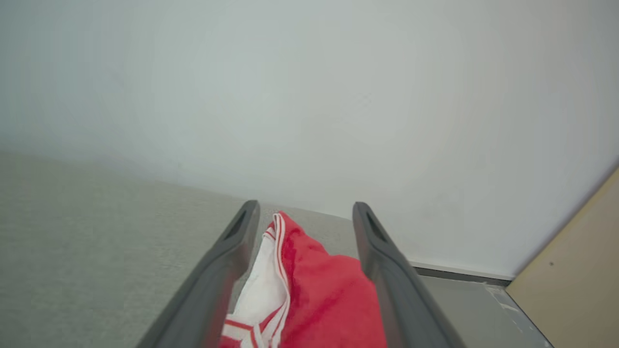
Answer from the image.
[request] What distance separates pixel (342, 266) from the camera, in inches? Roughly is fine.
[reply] 11
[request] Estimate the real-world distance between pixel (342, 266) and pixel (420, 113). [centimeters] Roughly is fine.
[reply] 47
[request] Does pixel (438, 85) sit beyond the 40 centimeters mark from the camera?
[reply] Yes
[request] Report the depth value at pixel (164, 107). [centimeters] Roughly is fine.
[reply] 53
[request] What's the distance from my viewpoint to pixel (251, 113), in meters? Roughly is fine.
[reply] 0.55
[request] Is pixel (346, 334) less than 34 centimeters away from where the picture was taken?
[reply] Yes
